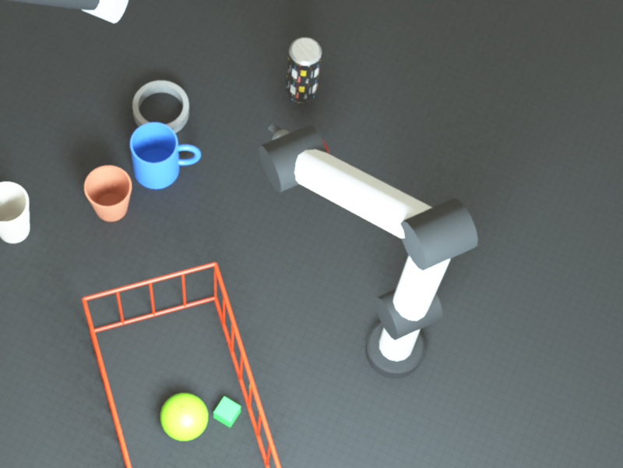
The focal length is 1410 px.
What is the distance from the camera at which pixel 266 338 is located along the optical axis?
2.244m

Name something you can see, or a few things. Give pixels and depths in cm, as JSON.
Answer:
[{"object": "mug", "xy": [158, 155], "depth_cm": 235.8}]

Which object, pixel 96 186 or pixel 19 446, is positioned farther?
pixel 96 186

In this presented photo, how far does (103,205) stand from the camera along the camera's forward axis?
231.5cm

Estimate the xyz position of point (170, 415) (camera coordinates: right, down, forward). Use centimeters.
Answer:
(-21.3, 27.3, 212.0)

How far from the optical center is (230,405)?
216.4 centimetres

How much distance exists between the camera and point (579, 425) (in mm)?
2217

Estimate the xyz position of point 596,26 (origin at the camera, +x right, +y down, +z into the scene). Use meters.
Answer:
(0.509, -0.371, 2.519)

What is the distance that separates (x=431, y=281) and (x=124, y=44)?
0.835 m

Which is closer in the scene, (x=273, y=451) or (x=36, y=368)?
(x=273, y=451)

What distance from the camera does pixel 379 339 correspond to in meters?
2.217

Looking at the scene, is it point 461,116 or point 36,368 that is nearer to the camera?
point 36,368

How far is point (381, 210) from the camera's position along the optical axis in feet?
5.990

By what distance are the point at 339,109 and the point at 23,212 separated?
0.573 meters

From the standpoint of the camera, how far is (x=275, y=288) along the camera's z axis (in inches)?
89.71

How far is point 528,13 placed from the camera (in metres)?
2.521

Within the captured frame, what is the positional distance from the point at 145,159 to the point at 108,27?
0.878 ft

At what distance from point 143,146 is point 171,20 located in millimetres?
265
